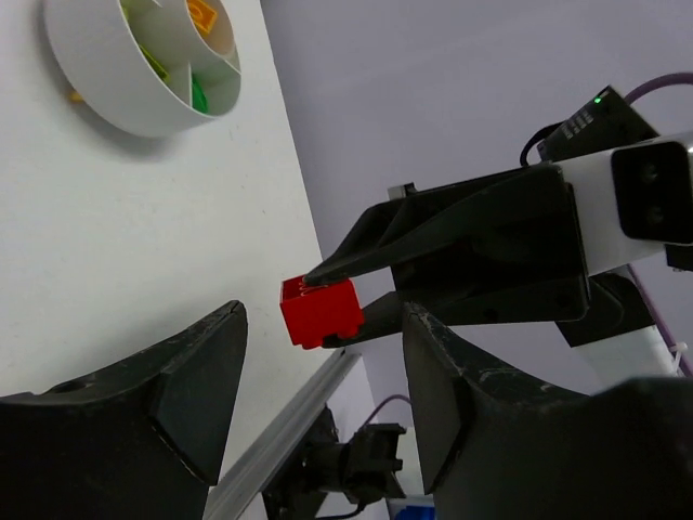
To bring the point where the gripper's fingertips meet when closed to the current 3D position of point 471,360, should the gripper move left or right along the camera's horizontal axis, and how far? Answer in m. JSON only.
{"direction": "right", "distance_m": 0.034}

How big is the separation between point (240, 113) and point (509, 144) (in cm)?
42.1

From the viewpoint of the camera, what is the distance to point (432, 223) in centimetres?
19.3

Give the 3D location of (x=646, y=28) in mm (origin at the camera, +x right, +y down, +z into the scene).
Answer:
(433, -330, 590)

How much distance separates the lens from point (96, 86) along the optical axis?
327mm

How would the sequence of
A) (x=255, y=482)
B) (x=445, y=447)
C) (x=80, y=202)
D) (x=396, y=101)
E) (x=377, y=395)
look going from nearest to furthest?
(x=445, y=447)
(x=80, y=202)
(x=255, y=482)
(x=396, y=101)
(x=377, y=395)

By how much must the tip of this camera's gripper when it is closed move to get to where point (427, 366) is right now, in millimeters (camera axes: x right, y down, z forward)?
(27, 9, -45)

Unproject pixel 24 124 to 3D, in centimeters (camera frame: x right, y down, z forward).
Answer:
(-23.3, -10.4, 31.2)

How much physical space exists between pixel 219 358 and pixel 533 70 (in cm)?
70.5

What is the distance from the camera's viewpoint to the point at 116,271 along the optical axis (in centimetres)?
36.5

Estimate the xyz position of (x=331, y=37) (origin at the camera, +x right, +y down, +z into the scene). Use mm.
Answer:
(-11, -393, 733)

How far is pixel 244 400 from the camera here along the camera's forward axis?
498 millimetres

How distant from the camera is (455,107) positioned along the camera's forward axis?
0.694m

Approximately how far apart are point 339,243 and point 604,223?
626 mm

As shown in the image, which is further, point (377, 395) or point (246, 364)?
point (377, 395)

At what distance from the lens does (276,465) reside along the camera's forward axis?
1.706 feet

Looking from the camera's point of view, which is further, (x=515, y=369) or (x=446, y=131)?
(x=446, y=131)

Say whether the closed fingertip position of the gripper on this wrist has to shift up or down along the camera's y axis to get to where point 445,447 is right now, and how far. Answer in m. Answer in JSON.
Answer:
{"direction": "down", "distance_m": 0.021}

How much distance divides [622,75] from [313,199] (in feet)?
1.710

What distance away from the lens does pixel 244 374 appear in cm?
50.6

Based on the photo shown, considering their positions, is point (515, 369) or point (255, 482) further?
point (255, 482)

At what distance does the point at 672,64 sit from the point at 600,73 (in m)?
0.087

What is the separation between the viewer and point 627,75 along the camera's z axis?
0.609m

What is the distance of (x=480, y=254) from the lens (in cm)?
21.7

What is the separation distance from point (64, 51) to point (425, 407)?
36.8cm

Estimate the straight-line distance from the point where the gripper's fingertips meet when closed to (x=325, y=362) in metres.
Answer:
0.578

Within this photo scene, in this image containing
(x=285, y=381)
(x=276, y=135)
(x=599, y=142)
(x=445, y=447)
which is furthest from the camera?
(x=276, y=135)
